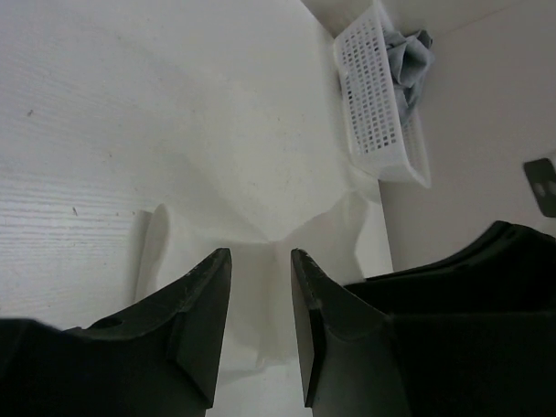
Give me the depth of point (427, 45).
~0.807 m

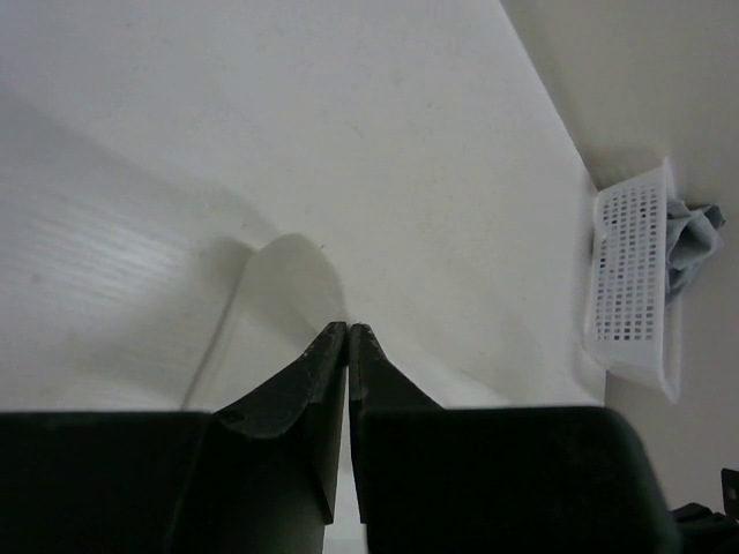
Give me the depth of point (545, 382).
~0.556 m

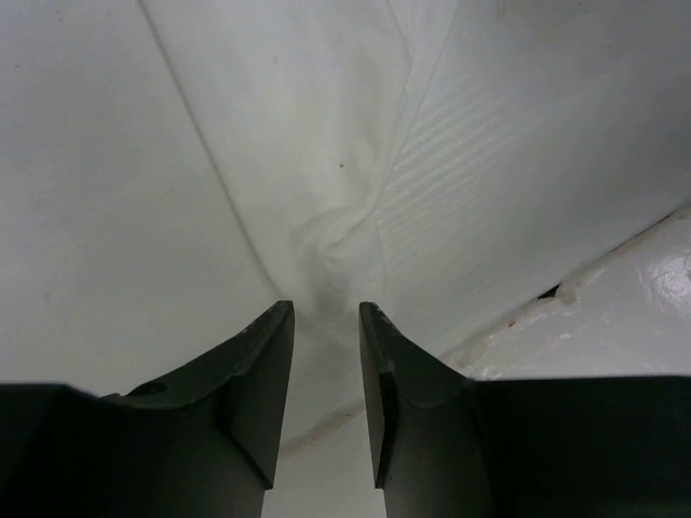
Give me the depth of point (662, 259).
~0.189 m

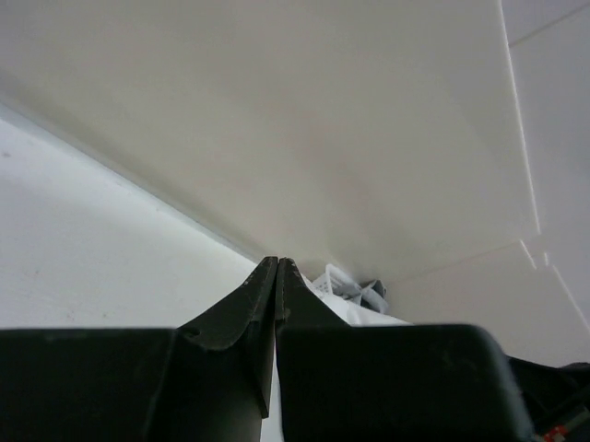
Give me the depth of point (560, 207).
~0.749 m

